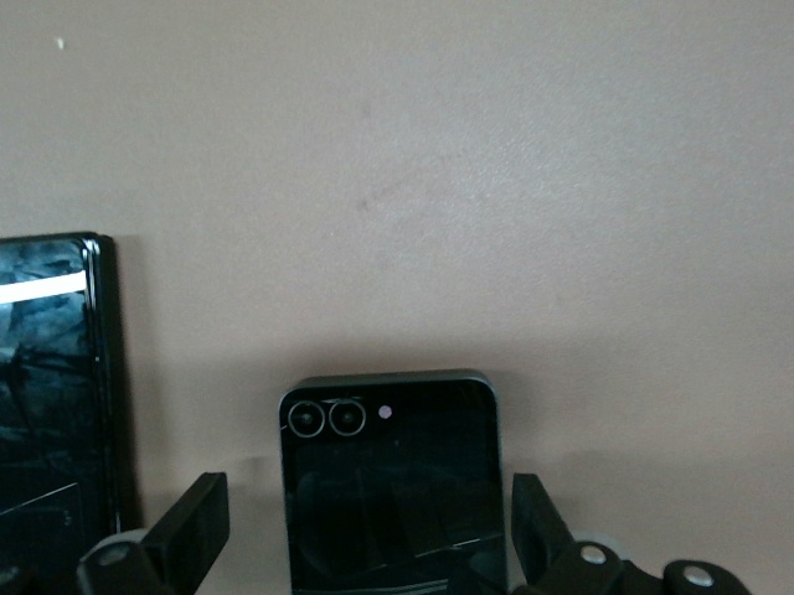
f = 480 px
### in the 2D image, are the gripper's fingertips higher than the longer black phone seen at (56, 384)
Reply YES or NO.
NO.

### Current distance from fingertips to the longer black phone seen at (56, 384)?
The longer black phone seen at (56, 384) is 4.4 inches away.

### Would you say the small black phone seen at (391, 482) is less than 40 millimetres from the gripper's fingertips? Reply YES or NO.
YES.

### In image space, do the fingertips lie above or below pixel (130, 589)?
The fingertips appear above pixel (130, 589) in the camera image.

